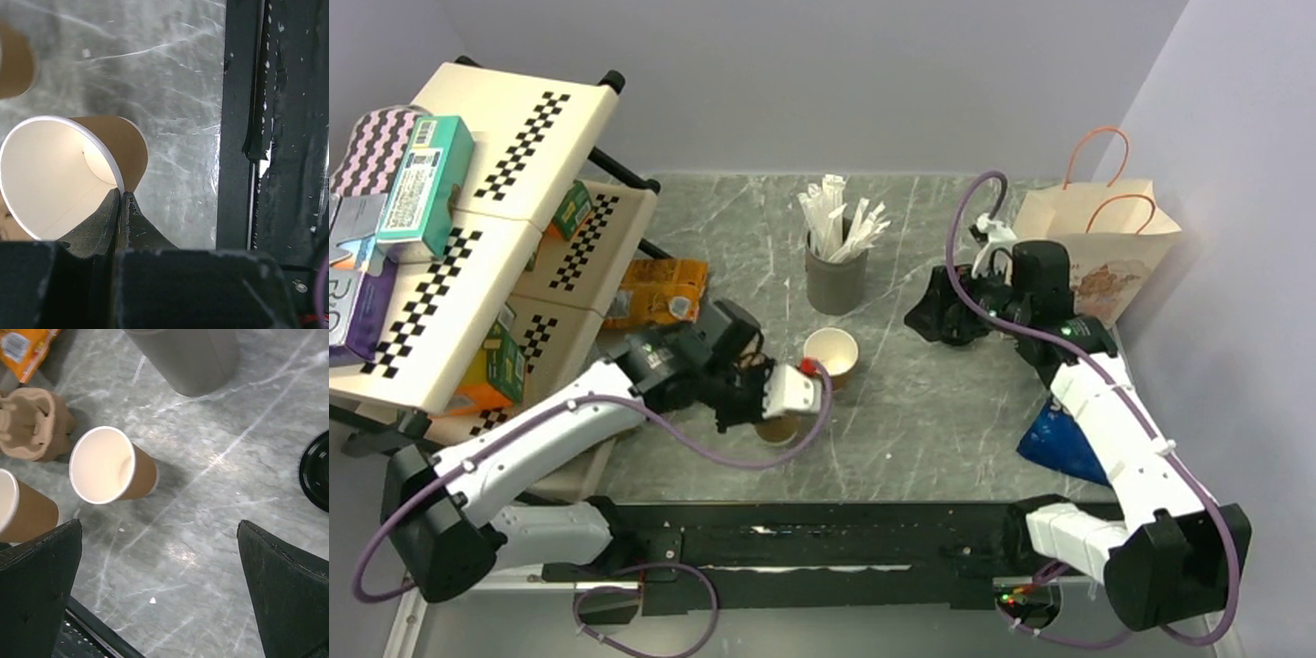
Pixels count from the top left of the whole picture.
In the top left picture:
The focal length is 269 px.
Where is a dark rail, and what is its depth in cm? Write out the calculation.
Position in the image: (238, 136)
Endpoints: (220, 123), (248, 124)
Apparent span = sqrt((248 - 220)^2 + (124 - 123)^2) = 28 px
Real span ≈ 2.7 cm
Distance = focal length * real span / apparent span = 269 * 2.7 / 28 = 25.9 cm
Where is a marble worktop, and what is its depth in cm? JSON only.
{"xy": [176, 82], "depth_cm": 26.5}
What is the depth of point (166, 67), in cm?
26.3
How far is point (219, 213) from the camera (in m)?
0.293
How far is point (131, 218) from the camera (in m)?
0.102
